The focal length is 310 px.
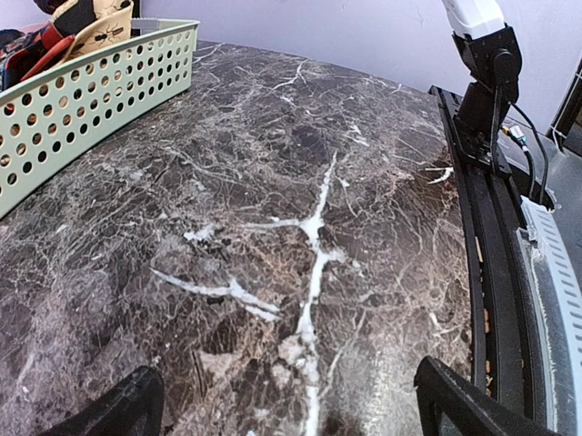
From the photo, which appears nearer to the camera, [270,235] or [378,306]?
[378,306]

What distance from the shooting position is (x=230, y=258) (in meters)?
0.170

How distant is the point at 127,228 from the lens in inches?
6.88

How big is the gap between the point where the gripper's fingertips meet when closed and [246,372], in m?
0.039

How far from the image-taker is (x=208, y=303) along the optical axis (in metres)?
0.148

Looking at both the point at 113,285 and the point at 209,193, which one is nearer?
the point at 113,285

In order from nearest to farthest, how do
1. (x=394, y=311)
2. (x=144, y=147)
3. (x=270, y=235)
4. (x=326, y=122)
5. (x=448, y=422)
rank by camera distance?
(x=448, y=422) < (x=394, y=311) < (x=270, y=235) < (x=144, y=147) < (x=326, y=122)

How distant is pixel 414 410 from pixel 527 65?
648 mm

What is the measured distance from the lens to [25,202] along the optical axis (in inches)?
6.92

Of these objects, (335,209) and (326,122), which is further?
(326,122)

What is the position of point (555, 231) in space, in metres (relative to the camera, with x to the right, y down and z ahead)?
(0.272, 0.012, 0.230)

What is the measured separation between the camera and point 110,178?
0.676 ft

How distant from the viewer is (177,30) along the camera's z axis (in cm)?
26.3

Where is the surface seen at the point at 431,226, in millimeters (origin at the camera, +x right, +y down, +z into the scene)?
(109, 5, 213)

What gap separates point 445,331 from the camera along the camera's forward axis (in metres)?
0.149

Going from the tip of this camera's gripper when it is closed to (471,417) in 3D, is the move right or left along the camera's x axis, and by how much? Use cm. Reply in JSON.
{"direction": "right", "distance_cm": 4.4}

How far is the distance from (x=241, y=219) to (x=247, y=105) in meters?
0.175

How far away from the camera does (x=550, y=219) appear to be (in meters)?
0.243

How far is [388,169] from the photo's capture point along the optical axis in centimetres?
26.1

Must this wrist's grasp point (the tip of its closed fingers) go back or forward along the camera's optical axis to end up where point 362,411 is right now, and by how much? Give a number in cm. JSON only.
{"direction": "forward", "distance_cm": 2.4}

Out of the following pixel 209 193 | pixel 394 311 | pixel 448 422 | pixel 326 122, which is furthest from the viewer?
pixel 326 122

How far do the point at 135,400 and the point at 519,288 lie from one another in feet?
0.782

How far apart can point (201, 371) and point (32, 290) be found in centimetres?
10.7

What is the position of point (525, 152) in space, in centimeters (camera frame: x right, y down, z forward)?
(31.7, -8.8, 31.8)

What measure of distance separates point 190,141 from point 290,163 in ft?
0.289

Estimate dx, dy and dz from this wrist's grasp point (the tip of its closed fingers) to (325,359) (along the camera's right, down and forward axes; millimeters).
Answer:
(17, 11, 41)

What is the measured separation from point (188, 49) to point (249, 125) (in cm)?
12.3
